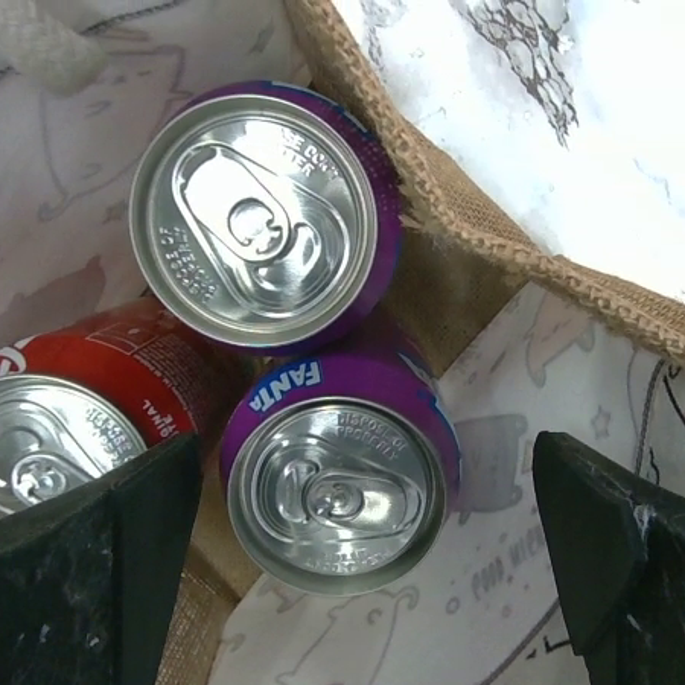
[request] sideways move needed to align with the red can at (x=43, y=442)? Give it in centimetres.
[reply] 7.5 cm to the left.
